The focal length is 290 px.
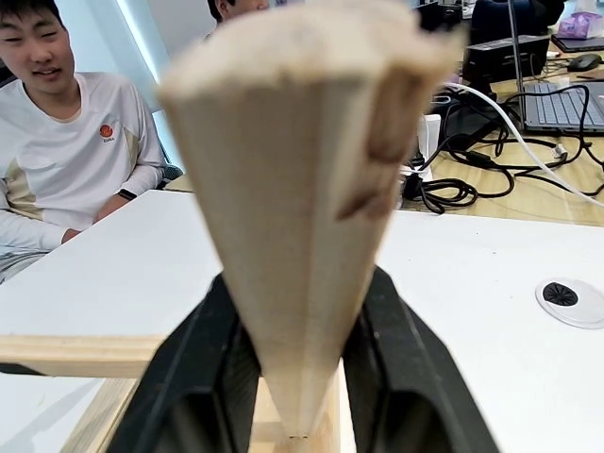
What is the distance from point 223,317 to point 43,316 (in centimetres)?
46.8

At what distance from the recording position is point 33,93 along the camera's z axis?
71.8 cm

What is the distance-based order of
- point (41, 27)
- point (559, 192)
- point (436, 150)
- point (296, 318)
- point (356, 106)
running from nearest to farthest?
point (356, 106) < point (296, 318) < point (559, 192) < point (436, 150) < point (41, 27)

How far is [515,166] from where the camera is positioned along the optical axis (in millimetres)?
414

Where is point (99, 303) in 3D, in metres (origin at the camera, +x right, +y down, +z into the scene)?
(-0.266, 0.079, 0.378)

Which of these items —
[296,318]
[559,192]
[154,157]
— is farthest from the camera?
[154,157]

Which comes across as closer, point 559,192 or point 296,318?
point 296,318

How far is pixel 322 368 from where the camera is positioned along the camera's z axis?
72 millimetres

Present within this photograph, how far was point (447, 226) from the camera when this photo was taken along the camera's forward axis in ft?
1.133

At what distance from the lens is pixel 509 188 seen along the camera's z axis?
38.2 cm

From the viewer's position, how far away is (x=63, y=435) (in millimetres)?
248

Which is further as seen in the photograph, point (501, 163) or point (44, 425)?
point (501, 163)

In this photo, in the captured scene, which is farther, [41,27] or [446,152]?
[41,27]

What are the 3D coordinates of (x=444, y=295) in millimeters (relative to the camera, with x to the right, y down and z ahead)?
(136, 50, 272)

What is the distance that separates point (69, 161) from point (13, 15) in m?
0.340

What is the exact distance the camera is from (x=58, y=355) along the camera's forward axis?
11.9cm

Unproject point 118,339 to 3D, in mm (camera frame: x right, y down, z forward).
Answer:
(-75, 39, 117)

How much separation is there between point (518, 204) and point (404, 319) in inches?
15.18

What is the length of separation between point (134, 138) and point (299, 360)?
103.9 centimetres

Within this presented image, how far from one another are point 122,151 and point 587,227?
1051mm

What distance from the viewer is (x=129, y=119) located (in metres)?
0.875

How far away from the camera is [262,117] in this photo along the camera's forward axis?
0.037 metres

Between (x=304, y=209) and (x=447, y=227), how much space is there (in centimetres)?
34.6
